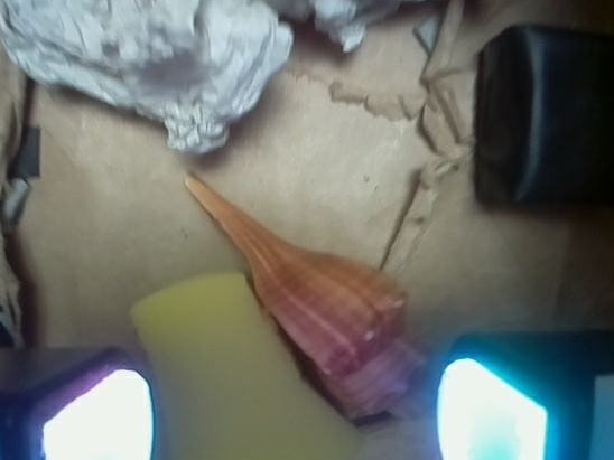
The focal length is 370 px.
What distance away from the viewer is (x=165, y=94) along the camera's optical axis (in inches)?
3.10

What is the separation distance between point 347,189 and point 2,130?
9.6 cm

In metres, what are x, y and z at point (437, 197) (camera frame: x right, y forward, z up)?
(0.040, 0.116, 0.010)

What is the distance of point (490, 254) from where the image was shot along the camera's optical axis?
4.87 inches

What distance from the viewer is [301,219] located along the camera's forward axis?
0.11 metres

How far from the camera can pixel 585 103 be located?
9.2cm

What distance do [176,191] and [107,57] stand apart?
0.04 meters

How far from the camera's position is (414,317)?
0.12m

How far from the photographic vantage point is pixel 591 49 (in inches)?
3.56

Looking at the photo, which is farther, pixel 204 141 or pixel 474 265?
pixel 474 265

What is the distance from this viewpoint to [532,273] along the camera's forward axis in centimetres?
12.6

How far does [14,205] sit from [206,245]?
0.05 meters

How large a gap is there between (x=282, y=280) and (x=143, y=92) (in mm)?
54

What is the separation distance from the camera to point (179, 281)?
0.11 m

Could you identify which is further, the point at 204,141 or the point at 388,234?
the point at 388,234

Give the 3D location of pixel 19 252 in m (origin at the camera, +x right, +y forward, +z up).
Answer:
(-0.081, 0.096, -0.006)

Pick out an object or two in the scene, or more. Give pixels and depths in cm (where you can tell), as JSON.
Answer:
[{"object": "crumpled white paper", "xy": [150, 45], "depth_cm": 7.0}, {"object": "shell", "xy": [317, 302]}, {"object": "yellow sponge wedge", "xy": [240, 399]}]
